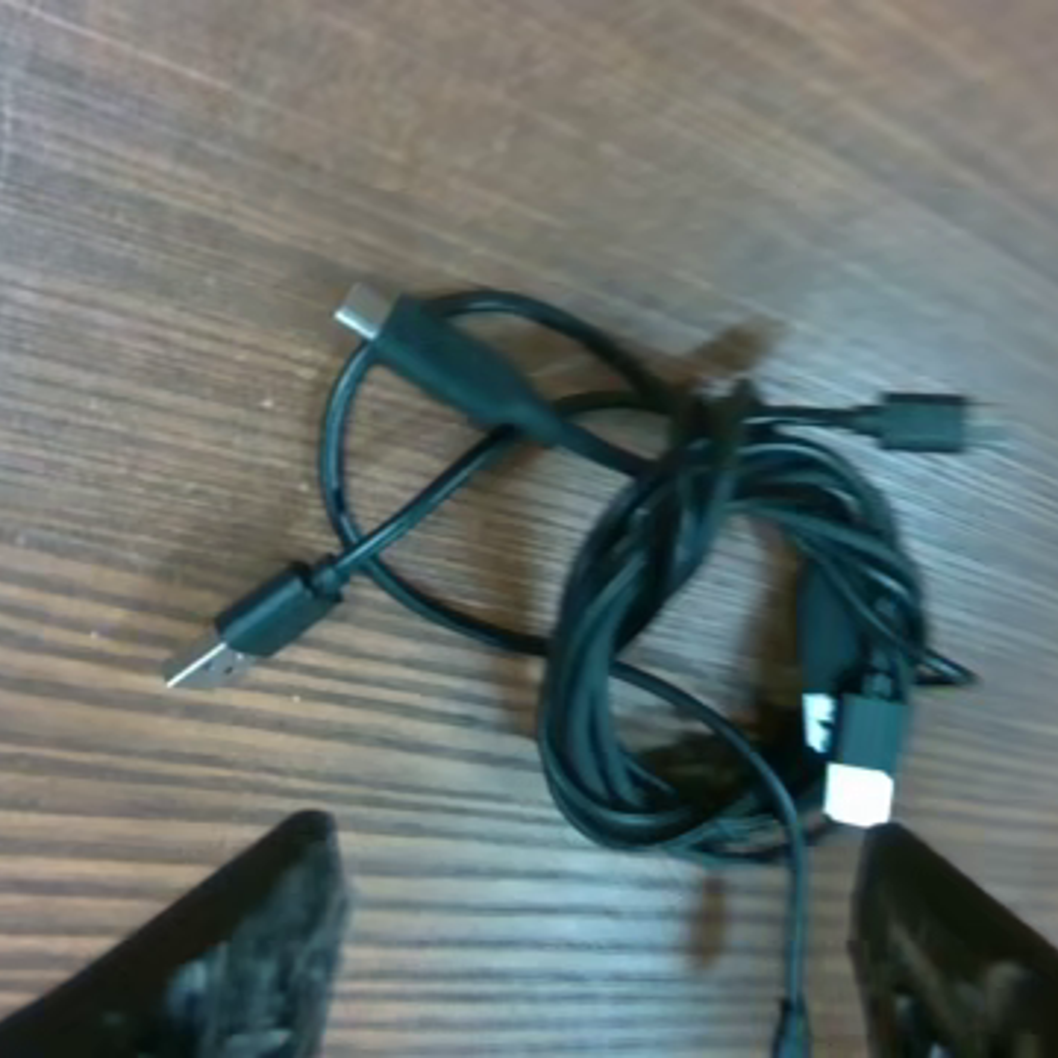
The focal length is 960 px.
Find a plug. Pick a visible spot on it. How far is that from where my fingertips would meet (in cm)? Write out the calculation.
Where the fingertips would meet: at (600, 869), depth ≈ 9.5 cm
Plug: at (292, 601), depth ≈ 15.4 cm
Forward = object depth - fingertip depth = 15.4 - 9.5 = 5.9 cm
Right of the fingertips ≈ -5.0 cm
Down from the fingertips ≈ -2.3 cm
Total distance = √(forward² + right² + down²) = √(5.9² + (-5.0)² + (-2.3)²) = 8.1 cm
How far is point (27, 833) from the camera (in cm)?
15.9
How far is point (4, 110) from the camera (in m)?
0.129
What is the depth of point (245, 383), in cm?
15.1
